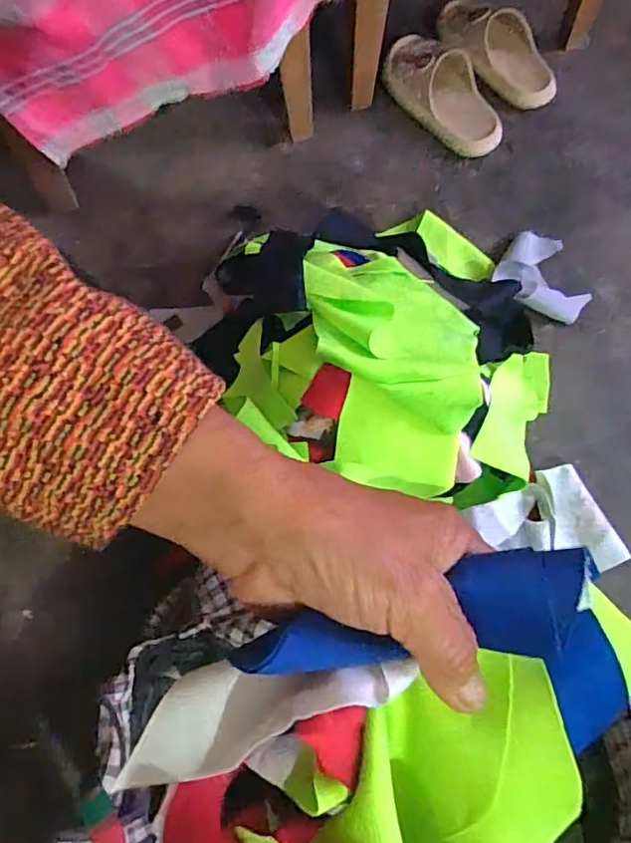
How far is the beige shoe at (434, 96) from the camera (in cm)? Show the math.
Opposite edges: (391, 46), (500, 143)
Actual span across the line of sight ≈ 21.1 cm
Span in pixels = √((500 − 391)² + (143 − 46)²) = 146 px
Focal length ≈ 600 px
Distance = focal length × actual span / span in pixels = 600 × 21.1 / 146 = 86.7 cm
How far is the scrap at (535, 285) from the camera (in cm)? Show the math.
Opposite edges: (507, 247), (586, 305)
Actual span across the line of sight ≈ 12.7 cm
Span in pixels = √((586 − 507)² + (305 − 247)²) = 98 px
Distance = focal length × actual span / span in pixels = 600 × 12.7 / 98 = 77.8 cm
